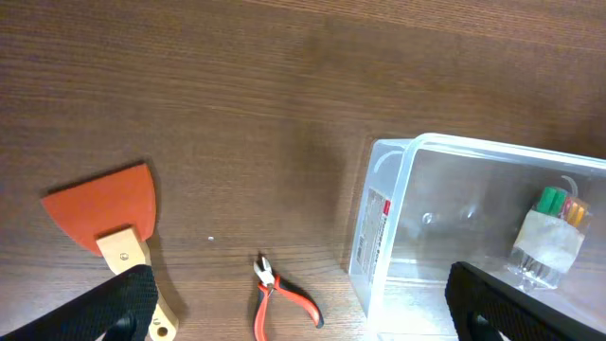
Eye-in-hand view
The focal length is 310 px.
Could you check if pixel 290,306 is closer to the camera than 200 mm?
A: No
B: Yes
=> A
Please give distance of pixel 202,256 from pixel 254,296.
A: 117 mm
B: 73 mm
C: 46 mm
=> B
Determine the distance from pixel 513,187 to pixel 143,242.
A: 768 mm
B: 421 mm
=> B
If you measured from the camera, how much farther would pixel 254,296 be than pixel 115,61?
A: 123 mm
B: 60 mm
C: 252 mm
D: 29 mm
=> B
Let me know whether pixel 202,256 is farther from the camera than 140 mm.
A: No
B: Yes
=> B
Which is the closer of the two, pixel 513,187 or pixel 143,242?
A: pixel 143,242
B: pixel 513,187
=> A
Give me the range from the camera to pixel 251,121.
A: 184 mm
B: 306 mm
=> B
